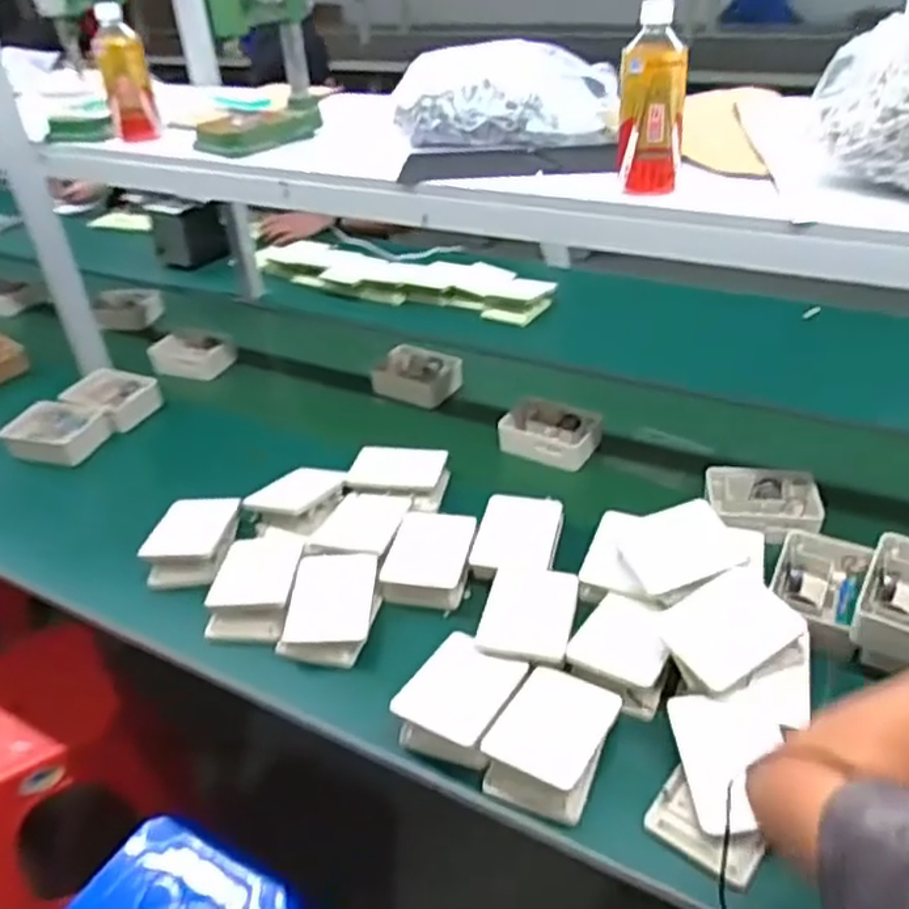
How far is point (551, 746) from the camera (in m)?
0.804
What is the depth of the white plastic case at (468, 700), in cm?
87.5
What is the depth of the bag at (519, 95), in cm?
109.7
